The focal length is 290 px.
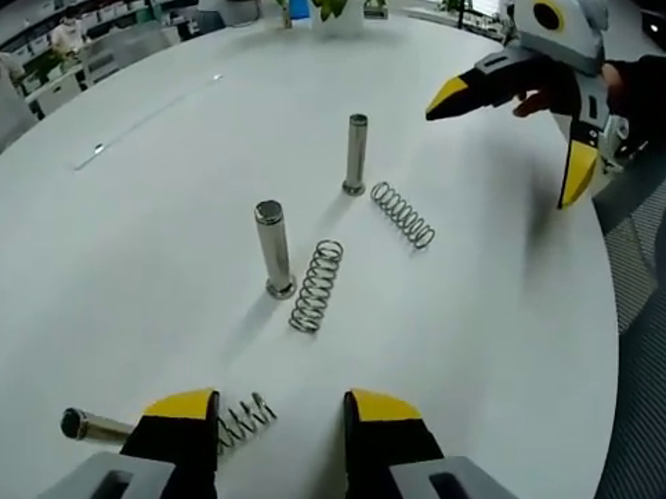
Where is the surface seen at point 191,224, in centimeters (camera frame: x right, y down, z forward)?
(-9.8, -1.8, 18.6)

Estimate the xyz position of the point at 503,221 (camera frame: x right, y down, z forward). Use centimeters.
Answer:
(13.4, -2.2, 19.9)

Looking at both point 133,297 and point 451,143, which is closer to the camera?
point 133,297

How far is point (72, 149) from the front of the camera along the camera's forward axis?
0.941 ft

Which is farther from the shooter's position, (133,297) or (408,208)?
(408,208)

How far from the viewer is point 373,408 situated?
97 mm

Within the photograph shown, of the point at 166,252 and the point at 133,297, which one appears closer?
the point at 133,297

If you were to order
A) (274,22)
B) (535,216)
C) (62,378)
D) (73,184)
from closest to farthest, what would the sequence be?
(62,378)
(535,216)
(73,184)
(274,22)

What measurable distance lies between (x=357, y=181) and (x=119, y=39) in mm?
2592

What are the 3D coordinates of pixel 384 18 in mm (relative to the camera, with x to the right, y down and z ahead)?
(291, -1065, 1036)

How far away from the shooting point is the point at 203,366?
12.6 cm

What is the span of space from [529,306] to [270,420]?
165mm

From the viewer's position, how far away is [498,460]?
0.099 m

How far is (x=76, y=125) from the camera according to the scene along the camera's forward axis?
0.356m

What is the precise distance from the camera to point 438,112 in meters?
0.214

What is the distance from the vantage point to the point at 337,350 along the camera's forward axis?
5.38 inches

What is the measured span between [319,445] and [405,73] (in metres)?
0.502

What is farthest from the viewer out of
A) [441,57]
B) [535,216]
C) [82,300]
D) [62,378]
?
[441,57]

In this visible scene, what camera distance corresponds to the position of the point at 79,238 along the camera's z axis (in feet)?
0.579

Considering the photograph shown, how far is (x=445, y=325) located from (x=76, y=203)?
13.01 inches

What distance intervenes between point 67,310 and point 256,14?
57.00 inches

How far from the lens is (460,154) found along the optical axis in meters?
0.254

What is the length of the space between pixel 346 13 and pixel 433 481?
0.820m
